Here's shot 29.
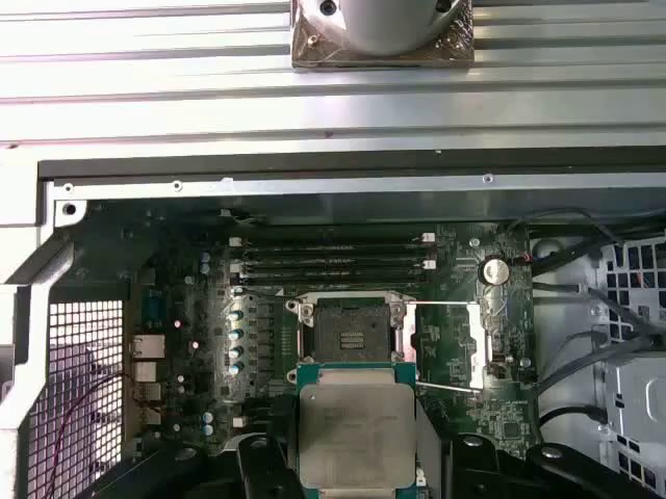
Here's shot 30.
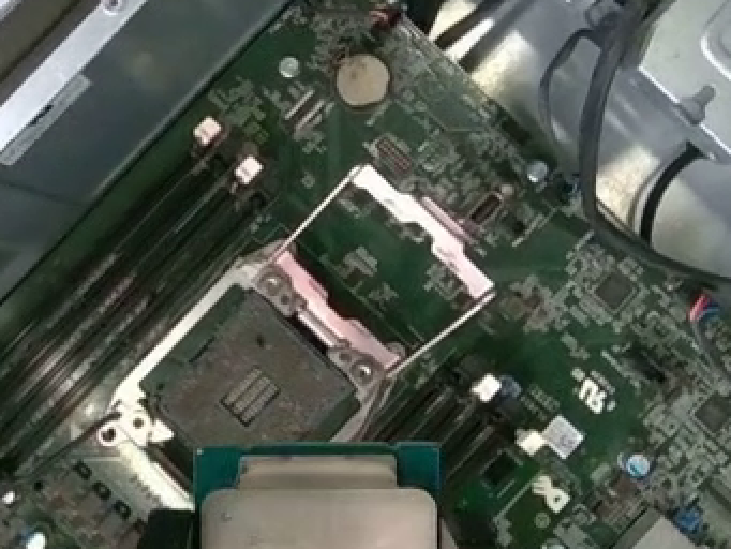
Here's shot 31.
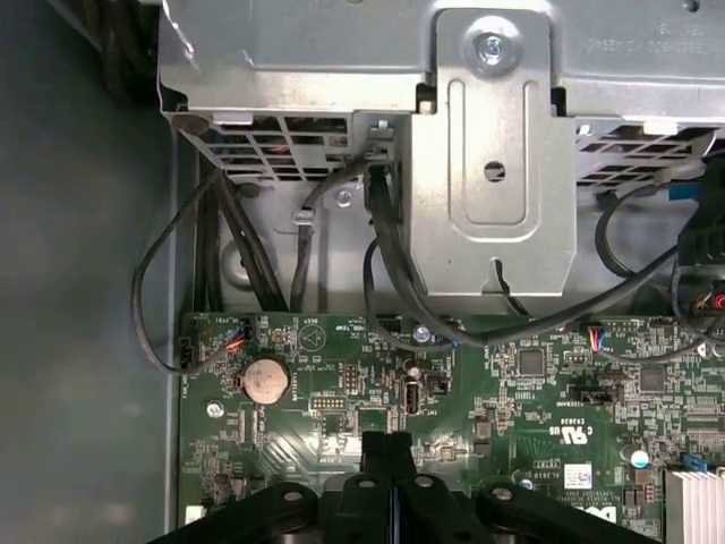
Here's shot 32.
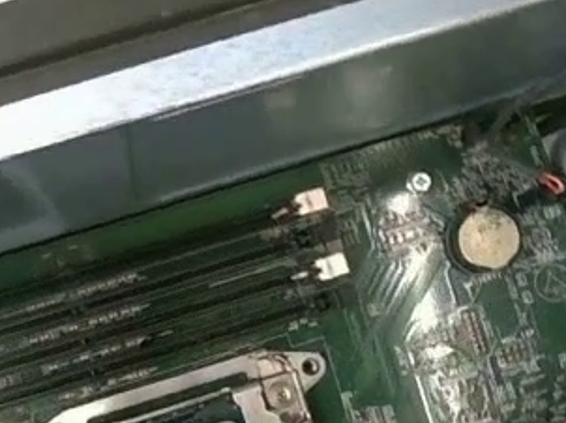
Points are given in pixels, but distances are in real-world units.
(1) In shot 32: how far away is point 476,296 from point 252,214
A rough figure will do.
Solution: A string stretched from point 252,214 to point 476,296 would measure 78 millimeters.
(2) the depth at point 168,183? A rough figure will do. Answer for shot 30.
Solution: The depth of point 168,183 is 309 millimeters.
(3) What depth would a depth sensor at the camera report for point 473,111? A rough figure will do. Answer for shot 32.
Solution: The estimated depth of point 473,111 from the camera is 255 millimeters.
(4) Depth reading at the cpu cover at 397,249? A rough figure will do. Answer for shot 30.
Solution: The estimated depth of the cpu cover at 397,249 from the camera is 323 millimeters.
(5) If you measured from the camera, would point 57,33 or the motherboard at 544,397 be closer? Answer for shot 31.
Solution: In the comparison between point 57,33 and the motherboard at 544,397, the closer to the camera is point 57,33.
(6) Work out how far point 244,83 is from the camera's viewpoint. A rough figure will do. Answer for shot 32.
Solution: The estimated depth of point 244,83 from the camera is 95 millimeters.
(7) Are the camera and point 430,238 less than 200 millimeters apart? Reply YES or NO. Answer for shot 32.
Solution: NO
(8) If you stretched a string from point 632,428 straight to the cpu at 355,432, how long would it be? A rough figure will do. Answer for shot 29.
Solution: The straight-line distance between point 632,428 and the cpu at 355,432 is 188 millimeters.
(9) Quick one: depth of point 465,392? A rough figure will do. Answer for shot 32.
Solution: From the look of it, point 465,392 is 249 millimeters from the camera.
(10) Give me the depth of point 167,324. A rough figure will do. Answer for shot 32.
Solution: From where the picture was taken, point 167,324 is about 232 millimeters away.
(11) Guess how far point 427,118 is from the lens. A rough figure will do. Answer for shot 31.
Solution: The distance between the camera and point 427,118 comes out to 129 millimeters.
